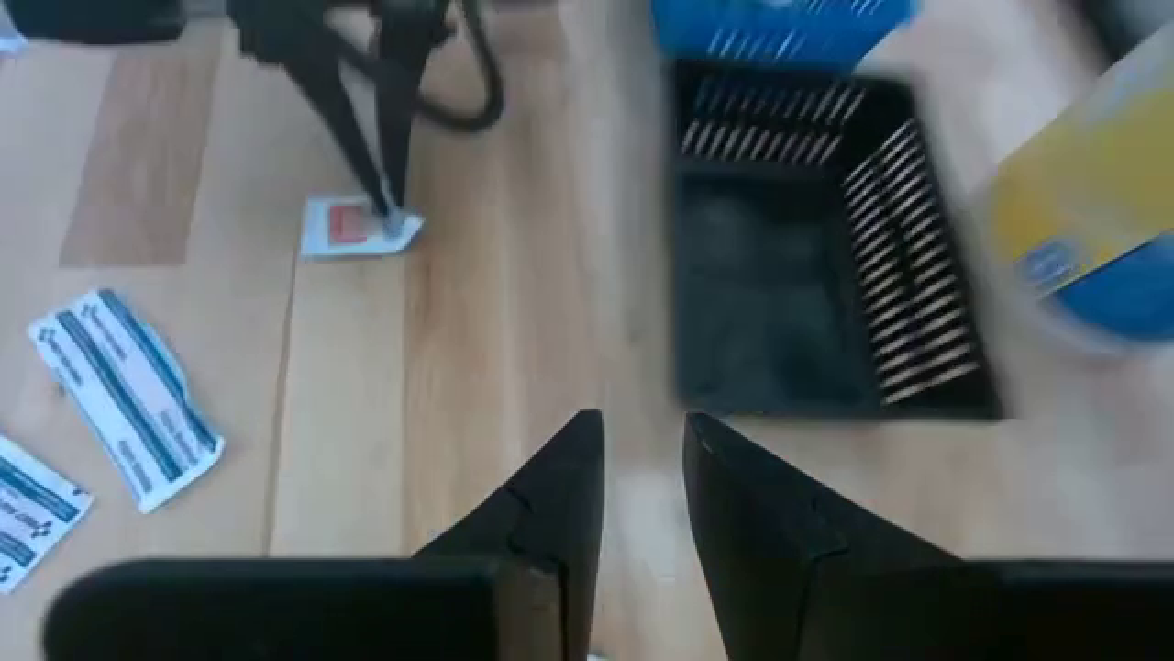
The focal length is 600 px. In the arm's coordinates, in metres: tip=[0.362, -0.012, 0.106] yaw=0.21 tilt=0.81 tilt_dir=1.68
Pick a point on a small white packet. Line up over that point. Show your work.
Small white packet: pixel (107, 357)
Where the gripper would land: (582, 525)
Error right in the image ~ -0.179 m
Error up in the image ~ 0.057 m
Image right, in the arm's axes = (cos(yaw), sin(yaw)) = (cos(0.21), sin(0.21)) = (0.978, 0.208)
Image up, in the arm's axes = (-sin(yaw), cos(yaw)) = (-0.208, 0.978)
Move = error right * image right + error up * image up = -0.179 * (0.978, 0.208) + 0.057 * (-0.208, 0.978) = (-0.187, 0.019) m
Target = tip + move = (0.362, -0.012) + (-0.187, 0.019) = (0.175, 0.007) m
Length of the move = sqrt((-0.187)**2 + 0.019**2) = 0.188 m
Lined up before moving (within 0.02 m)? 0.188 >= 0.02, so no
